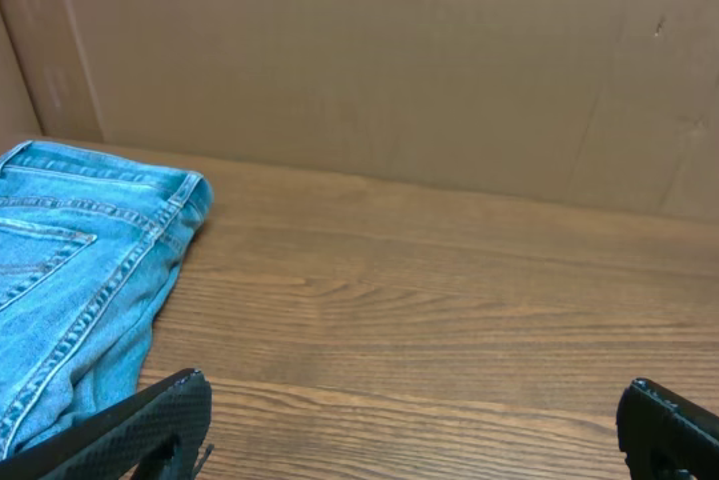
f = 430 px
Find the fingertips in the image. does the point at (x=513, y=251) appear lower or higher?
higher
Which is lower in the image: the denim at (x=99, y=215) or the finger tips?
the finger tips
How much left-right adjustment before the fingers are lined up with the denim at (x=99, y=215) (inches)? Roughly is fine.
left by 10
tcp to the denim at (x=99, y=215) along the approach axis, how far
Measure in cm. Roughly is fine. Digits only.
25
